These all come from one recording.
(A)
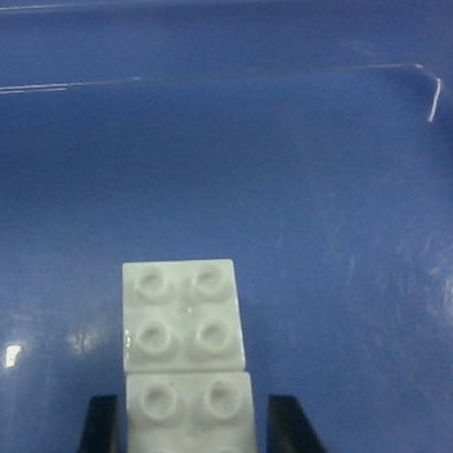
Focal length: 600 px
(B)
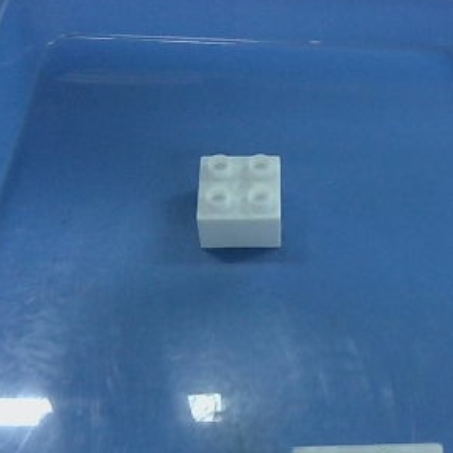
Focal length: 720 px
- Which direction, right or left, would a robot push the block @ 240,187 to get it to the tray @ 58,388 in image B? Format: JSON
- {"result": "left"}
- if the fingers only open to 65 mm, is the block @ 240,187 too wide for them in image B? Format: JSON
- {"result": false}
